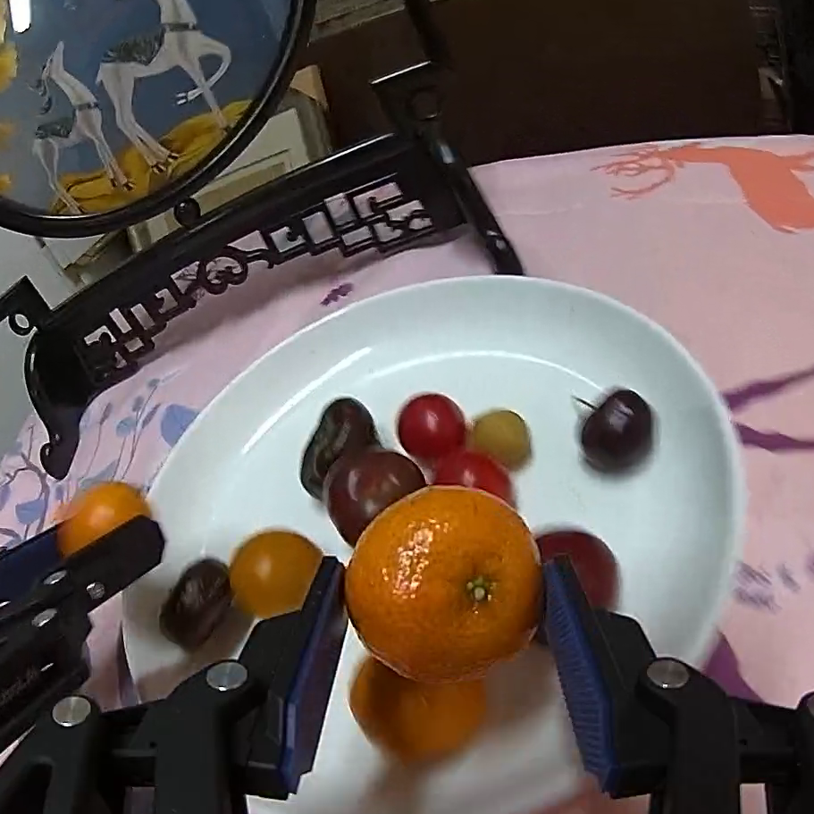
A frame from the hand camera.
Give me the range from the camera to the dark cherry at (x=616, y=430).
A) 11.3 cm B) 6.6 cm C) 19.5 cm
C) 19.5 cm
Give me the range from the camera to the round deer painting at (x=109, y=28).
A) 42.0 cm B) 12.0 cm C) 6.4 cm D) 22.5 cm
D) 22.5 cm
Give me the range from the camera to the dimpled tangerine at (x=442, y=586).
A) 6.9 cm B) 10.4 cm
B) 10.4 cm
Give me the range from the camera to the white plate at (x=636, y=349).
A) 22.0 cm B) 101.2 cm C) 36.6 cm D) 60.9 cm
A) 22.0 cm
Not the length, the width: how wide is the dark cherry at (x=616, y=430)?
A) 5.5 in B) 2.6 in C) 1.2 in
C) 1.2 in
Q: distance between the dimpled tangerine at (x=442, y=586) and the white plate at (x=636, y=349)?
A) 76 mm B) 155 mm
B) 155 mm
